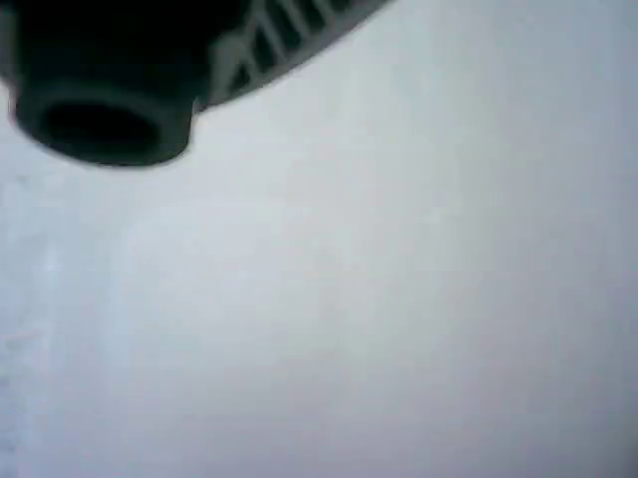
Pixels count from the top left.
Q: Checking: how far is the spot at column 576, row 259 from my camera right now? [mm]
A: Maybe 231 millimetres.
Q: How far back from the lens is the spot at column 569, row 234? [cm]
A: Somewhere near 22.9 centimetres.
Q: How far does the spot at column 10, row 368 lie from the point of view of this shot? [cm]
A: Around 26.0 centimetres.
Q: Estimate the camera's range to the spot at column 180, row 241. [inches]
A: Close to 9.4 inches.
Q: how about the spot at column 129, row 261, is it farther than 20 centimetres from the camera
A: Yes.
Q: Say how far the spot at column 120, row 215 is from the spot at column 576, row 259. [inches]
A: The distance is about 9.4 inches.
